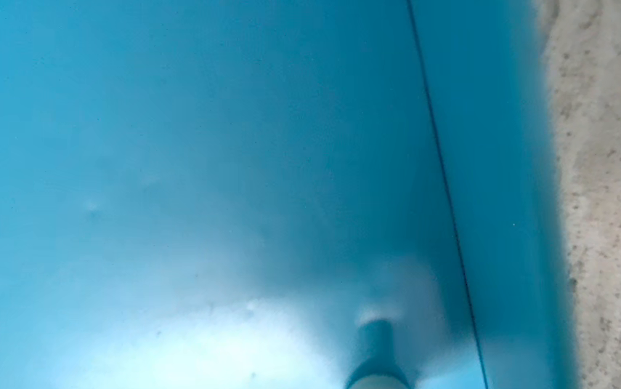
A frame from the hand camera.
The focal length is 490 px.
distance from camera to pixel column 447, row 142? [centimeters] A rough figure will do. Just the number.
9
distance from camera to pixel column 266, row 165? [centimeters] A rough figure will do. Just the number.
9
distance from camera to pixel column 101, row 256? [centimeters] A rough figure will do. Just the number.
10
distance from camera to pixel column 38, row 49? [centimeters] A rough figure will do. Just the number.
9
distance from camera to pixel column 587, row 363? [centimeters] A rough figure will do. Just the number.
11
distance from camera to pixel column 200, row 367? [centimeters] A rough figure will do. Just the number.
11
